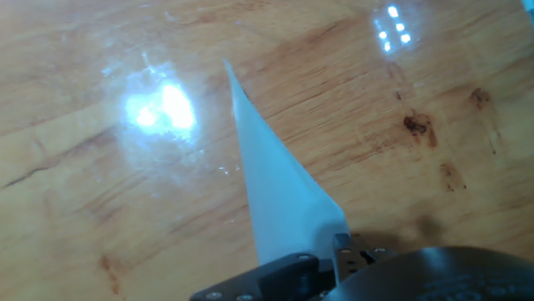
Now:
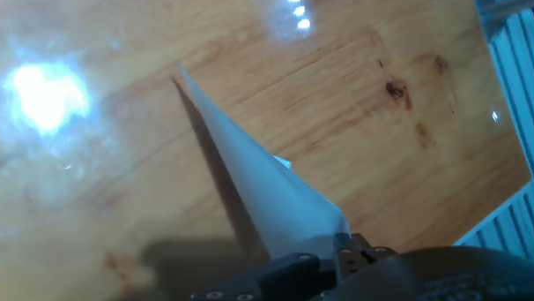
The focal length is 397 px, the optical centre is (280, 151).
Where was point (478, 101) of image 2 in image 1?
[532, 141]
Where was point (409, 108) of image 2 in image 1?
[432, 145]
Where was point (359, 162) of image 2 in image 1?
[363, 200]
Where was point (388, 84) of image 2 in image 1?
[406, 118]
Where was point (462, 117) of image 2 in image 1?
[506, 159]
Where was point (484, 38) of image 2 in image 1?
out of view
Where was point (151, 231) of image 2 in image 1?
[141, 243]
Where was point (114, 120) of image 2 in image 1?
[119, 144]
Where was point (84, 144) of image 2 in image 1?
[93, 163]
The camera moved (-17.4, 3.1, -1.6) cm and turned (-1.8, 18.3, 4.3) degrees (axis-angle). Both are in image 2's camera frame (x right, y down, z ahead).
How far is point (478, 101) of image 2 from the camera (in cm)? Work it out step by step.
In image 1: (532, 141)
Lens distortion: small
Corrected for the turn = (532, 141) rotated by (1.8, -18.3, -4.3) degrees = (378, 118)
Disparity in x = 378 − 478 = -100 px
Pixels from centre = 378 − 280 = 98 px
Depth = (focal length × move right − pixels from centre × move ahead) / disparity = (397 × (-17.4) − 98 × (-1.6)) / (-100) = (-6907.8 − (-156.8)) / (-100) = -6751 / (-100) = 67.5 cm
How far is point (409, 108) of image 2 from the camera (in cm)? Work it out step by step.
In image 1: (432, 145)
Lens distortion: small
Corrected for the turn = (432, 145) rotated by (1.8, -18.3, -4.3) degrees = (297, 127)
Disparity in x = 297 − 409 = -112 px
Pixels from centre = 297 − 280 = 17 px
Depth = (focal length × move right − pixels from centre × move ahead) / disparity = (397 × (-17.4) − 17 × (-1.6)) / (-112) = (-6907.8 − (-27.2)) / (-112) = -6880.6 / (-112) = 61.4 cm
